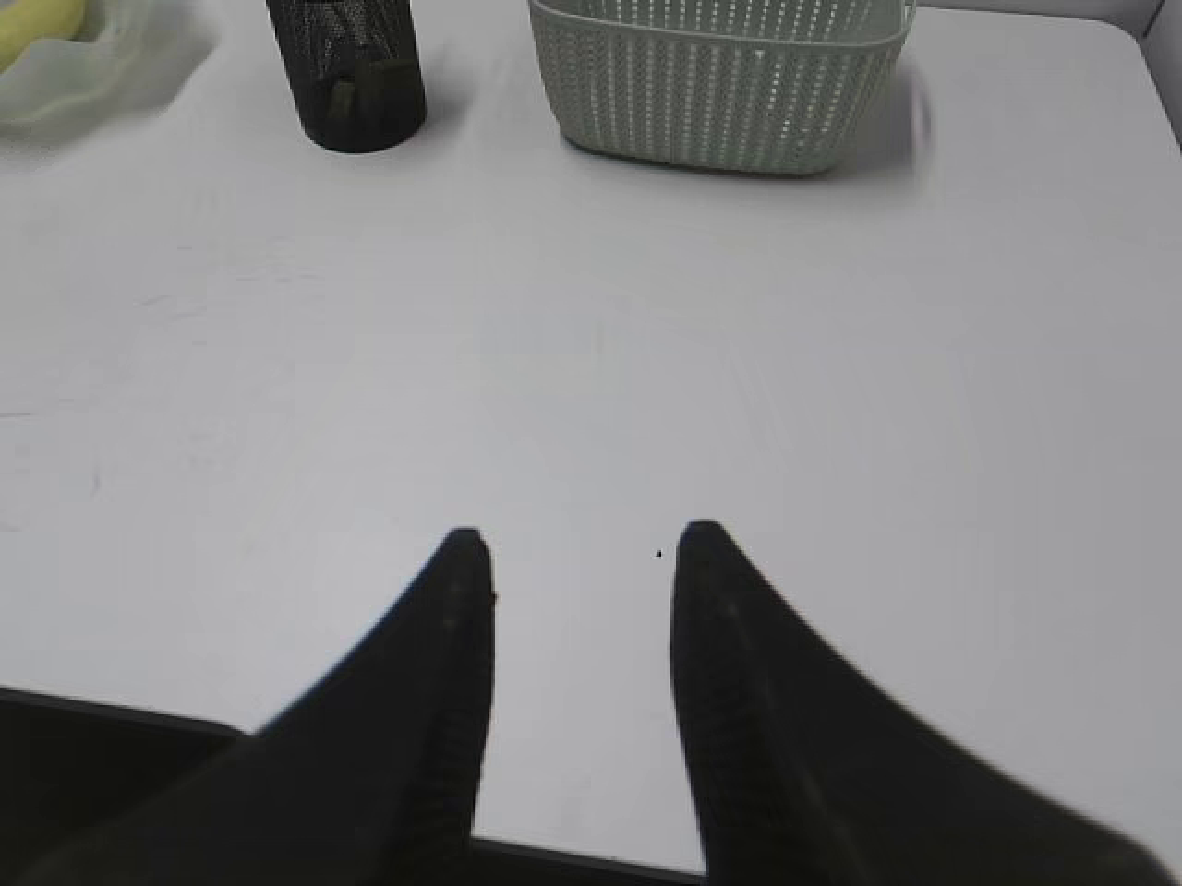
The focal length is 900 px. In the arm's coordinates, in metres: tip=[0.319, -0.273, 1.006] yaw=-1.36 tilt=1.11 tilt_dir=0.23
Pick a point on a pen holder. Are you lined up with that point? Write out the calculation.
Pen holder: at (346, 71)
Where the gripper would land if lowered vertically: below the image
Error right in the image: about -0.129 m
Error up in the image: about 0.400 m
Image right, in the arm's axes = (cos(yaw), sin(yaw)) = (cos(-1.36), sin(-1.36)) = (0.209, -0.978)
Image up, in the arm's axes = (-sin(yaw), cos(yaw)) = (0.978, 0.209)
Move = error right * image right + error up * image up = -0.129 * (0.209, -0.978) + 0.400 * (0.978, 0.209) = (0.364, 0.210) m
Goal = tip + move = (0.319, -0.273) + (0.364, 0.210) = (0.683, -0.063) m
Length of the move = sqrt(0.364^2 + 0.210^2) = 0.420 m
Lined up (within 0.02 m)? 0.420 >= 0.02, so no
